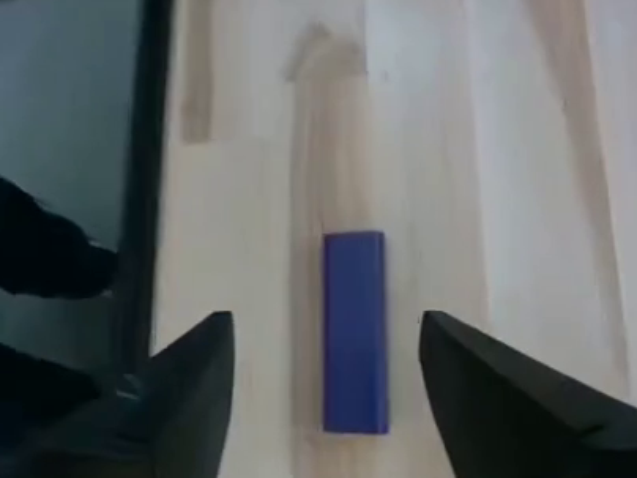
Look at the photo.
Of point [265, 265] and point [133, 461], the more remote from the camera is point [265, 265].
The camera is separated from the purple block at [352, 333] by 197 mm.
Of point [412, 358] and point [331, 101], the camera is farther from point [331, 101].
